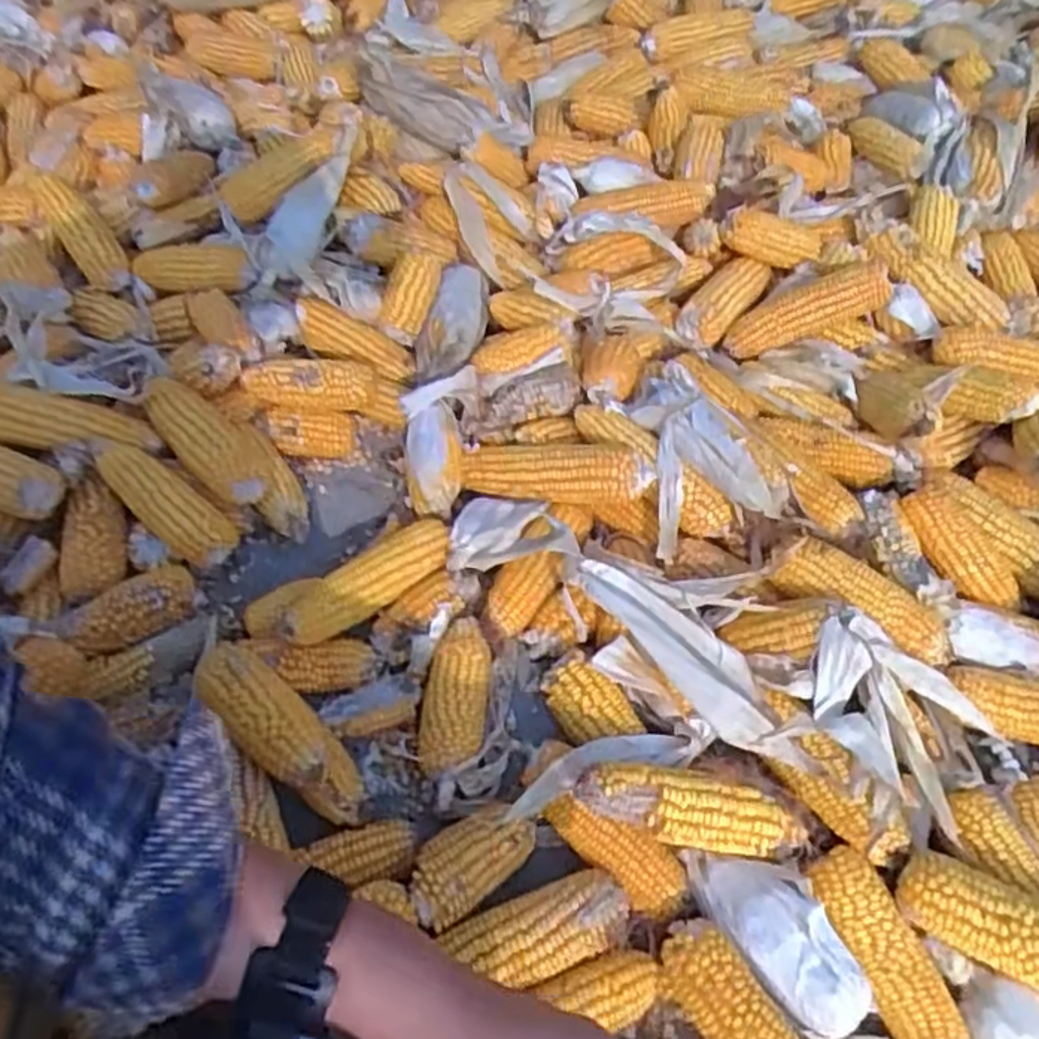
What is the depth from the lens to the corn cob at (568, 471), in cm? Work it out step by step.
Edges: (461, 475), (653, 476)
True size across the view ≈ 16.3 cm
Size in the image = √((653 − 461)² + (476 − 475)²) = 192 px
Focal length ≈ 860 px
Distance = focal length × true size / size in the image = 860 × 16.3 / 192 = 73.0 cm
